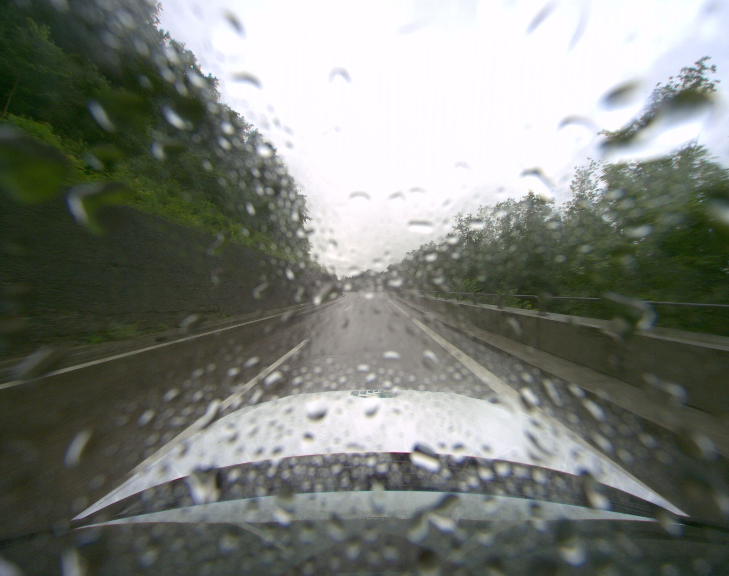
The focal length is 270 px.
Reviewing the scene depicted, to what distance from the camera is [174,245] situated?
12.1 m

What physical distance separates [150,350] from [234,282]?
29.5 ft

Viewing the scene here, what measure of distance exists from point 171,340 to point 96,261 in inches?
123

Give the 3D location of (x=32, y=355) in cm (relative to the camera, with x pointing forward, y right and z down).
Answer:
(602, -744, 151)

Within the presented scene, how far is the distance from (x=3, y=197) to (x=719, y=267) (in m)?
16.9

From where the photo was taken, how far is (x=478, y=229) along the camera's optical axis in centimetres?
5499

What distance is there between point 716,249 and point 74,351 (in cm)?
1585

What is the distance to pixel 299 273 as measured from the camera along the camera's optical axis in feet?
106

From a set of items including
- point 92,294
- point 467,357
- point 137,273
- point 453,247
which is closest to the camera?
point 467,357

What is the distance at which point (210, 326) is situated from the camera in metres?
11.4

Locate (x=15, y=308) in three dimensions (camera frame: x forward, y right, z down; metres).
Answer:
(6.00, -7.78, 0.48)

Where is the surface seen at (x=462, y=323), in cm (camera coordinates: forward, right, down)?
(1031, 351, 137)

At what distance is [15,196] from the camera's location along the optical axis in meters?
6.78

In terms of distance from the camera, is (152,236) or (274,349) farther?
(152,236)

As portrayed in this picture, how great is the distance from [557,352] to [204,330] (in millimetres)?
11598

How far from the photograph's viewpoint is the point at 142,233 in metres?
10.4

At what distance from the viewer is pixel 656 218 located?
581 cm

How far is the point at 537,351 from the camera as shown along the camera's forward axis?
18.4 ft

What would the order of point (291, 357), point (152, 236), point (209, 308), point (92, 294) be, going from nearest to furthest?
1. point (291, 357)
2. point (92, 294)
3. point (152, 236)
4. point (209, 308)

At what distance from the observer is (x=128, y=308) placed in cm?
863

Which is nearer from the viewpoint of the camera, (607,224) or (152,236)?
(607,224)

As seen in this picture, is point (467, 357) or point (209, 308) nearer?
point (467, 357)

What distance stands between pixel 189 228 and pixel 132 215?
367cm
